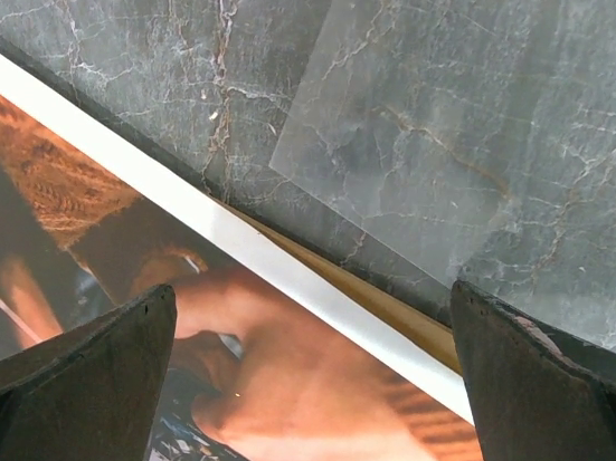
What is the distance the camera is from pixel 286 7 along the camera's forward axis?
136 mm

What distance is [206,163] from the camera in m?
0.170

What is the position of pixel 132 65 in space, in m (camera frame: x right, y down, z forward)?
(-0.060, -0.056, 0.165)

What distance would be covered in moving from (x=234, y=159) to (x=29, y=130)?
0.088 meters

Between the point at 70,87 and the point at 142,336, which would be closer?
the point at 142,336

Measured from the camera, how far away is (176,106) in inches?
6.50

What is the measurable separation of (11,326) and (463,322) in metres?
0.244

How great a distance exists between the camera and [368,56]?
5.21 inches

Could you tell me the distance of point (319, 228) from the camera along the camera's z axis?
0.161 m

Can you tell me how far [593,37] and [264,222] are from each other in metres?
0.110

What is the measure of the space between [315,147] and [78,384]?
0.305 ft

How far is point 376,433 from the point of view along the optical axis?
0.605 ft

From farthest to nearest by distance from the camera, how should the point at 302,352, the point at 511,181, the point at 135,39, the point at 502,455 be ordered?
the point at 302,352, the point at 135,39, the point at 511,181, the point at 502,455

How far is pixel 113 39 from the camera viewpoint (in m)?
0.165

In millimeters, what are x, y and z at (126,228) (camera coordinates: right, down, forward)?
(-72, -1, 192)

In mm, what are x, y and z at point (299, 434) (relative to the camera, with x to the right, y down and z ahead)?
(-4, 87, 204)

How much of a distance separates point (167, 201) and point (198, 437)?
127 millimetres

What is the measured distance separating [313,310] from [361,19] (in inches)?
3.76

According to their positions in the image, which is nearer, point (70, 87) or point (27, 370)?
point (27, 370)

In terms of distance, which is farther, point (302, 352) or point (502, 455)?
point (302, 352)

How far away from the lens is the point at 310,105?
14.5 centimetres

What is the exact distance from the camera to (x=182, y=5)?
0.488 feet

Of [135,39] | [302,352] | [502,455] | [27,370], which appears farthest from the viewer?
[302,352]
